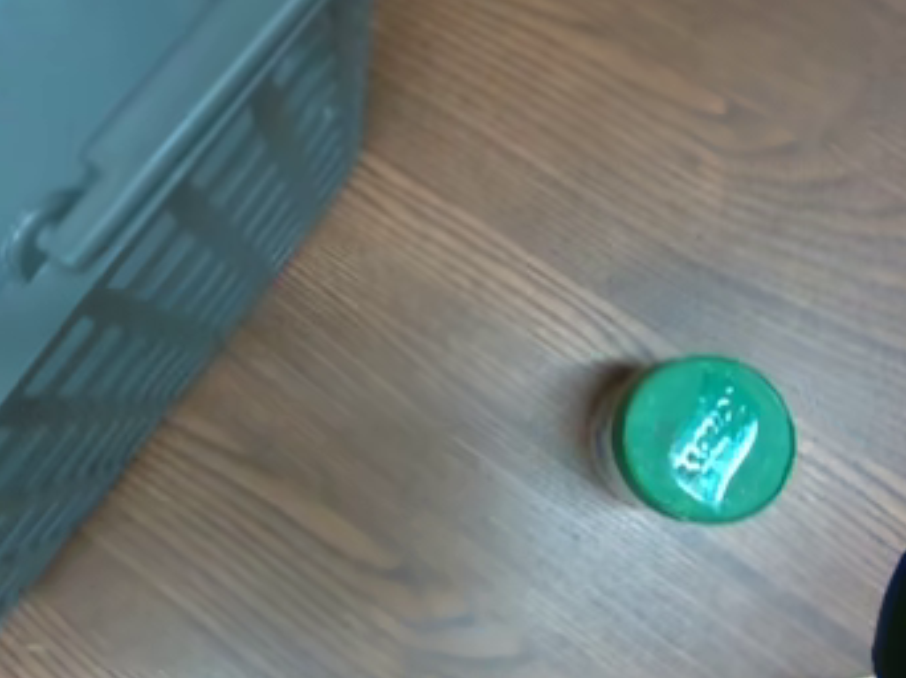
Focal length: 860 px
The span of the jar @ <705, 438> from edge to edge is 7.0 centimetres.
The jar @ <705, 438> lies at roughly 33.6 centimetres from the camera.
